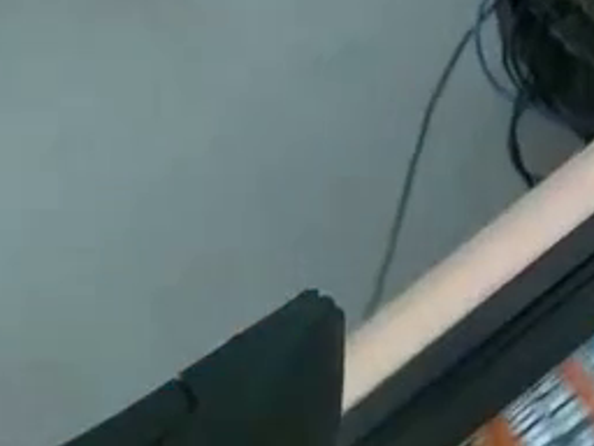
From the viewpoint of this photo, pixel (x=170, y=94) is 121cm away.
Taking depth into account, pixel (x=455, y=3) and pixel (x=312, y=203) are 37cm apart.
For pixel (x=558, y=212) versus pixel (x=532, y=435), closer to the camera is pixel (x=532, y=435).
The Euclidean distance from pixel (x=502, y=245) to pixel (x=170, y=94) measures 108cm.
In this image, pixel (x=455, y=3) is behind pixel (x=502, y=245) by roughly 92cm.
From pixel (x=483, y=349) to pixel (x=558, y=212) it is 4cm.
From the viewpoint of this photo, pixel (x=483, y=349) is 16cm away.
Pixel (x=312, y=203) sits 109cm from the camera.
